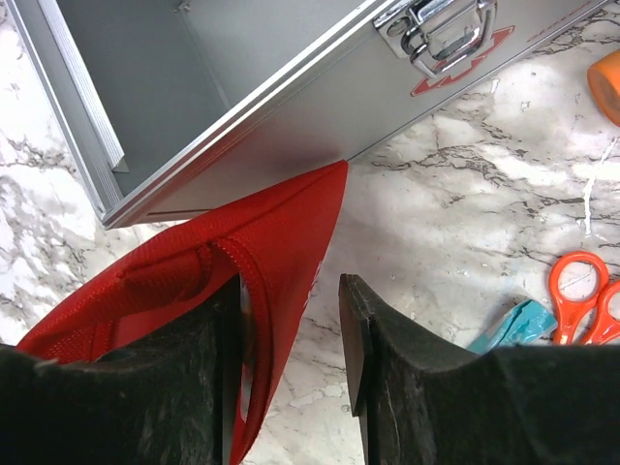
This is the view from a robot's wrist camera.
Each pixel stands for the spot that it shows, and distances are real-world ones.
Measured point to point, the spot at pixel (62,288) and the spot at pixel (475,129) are 0.357 m apart.
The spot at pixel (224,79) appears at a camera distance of 0.240 m.
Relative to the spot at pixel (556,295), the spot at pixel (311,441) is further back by 0.069 m.
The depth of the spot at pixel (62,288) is 0.342 m.
